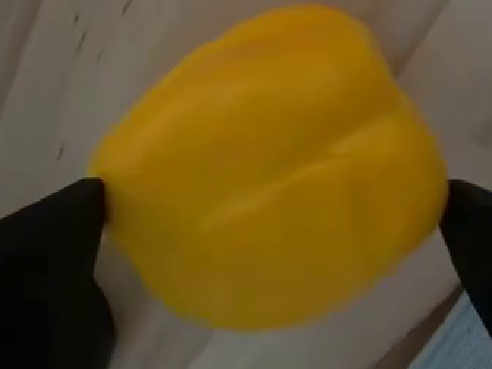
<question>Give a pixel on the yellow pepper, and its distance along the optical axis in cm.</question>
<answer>(x=264, y=161), 9.6 centimeters</answer>
